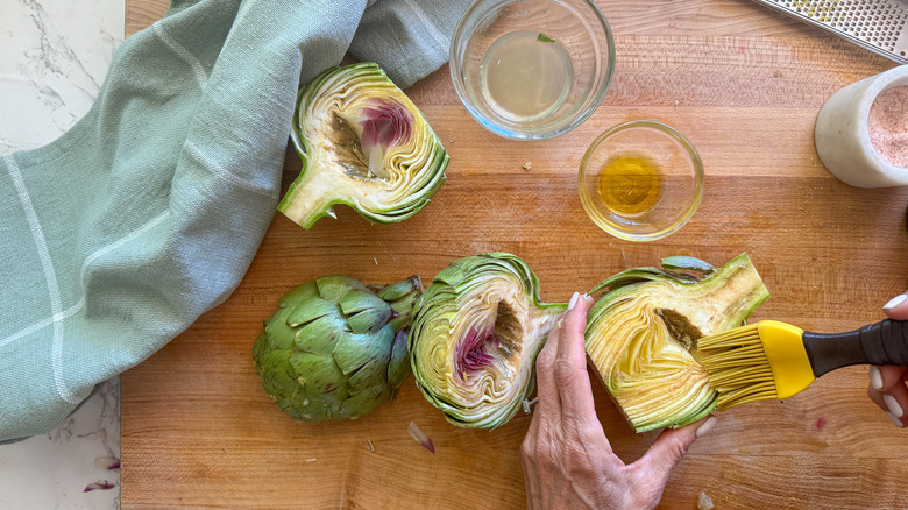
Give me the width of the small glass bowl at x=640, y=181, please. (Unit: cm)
Approx. 7.7 centimetres.

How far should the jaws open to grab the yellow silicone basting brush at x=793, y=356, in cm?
Approx. 3.9 centimetres.

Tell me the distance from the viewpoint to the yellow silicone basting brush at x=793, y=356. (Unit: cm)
Approx. 44.8 centimetres.

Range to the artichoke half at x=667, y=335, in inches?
Approx. 18.5 inches.

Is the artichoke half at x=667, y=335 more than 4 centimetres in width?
Yes.

